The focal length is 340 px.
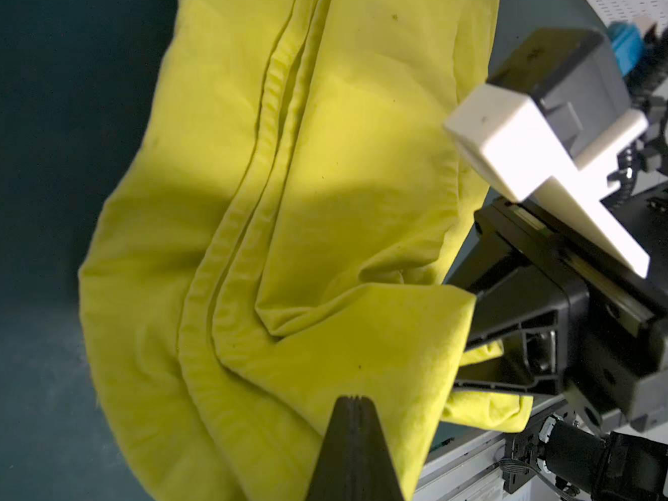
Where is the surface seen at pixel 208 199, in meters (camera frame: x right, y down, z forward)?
(-0.062, -0.024, 0.173)

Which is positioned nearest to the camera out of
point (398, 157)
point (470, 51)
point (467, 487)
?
point (398, 157)

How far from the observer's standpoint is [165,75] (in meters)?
0.157

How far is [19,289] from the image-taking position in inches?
5.90

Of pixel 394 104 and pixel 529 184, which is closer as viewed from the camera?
pixel 529 184

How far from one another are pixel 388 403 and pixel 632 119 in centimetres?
11.8

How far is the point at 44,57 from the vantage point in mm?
144

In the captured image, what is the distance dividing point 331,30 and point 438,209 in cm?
12.9

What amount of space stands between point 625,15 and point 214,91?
1.860 feet

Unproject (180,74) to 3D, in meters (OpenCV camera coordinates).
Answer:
(-0.071, -0.077, 0.158)

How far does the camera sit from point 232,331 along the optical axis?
18.1 centimetres

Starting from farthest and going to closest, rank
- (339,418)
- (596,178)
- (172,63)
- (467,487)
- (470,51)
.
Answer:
(467,487) → (470,51) → (172,63) → (596,178) → (339,418)

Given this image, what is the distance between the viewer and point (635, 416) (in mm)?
131

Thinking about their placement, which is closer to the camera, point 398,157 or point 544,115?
point 544,115

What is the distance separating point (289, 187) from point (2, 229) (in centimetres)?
12.0

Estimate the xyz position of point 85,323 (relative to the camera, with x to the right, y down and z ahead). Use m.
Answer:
(-0.106, 0.029, 0.154)

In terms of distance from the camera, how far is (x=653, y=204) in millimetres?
157

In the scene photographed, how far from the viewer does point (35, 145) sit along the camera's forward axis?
0.146 meters

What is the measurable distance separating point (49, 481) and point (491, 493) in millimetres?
416

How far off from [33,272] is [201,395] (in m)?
0.086

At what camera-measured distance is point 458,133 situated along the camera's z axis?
0.356ft

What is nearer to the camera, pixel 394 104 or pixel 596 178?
pixel 596 178

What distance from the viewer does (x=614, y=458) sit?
1.211ft
